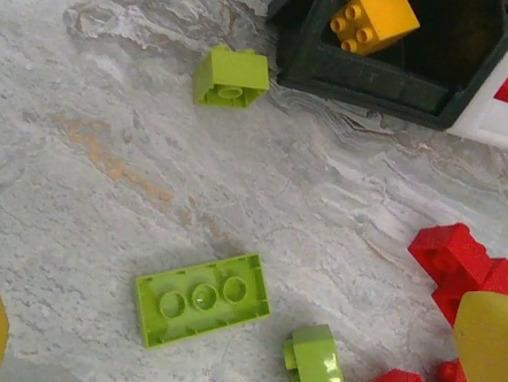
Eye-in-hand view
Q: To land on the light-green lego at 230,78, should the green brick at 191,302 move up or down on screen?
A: up
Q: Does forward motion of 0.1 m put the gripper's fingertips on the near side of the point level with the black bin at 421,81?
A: yes
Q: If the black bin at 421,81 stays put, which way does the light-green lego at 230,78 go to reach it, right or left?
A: right
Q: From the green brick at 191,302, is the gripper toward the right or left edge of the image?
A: right
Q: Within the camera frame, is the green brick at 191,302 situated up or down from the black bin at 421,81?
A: down
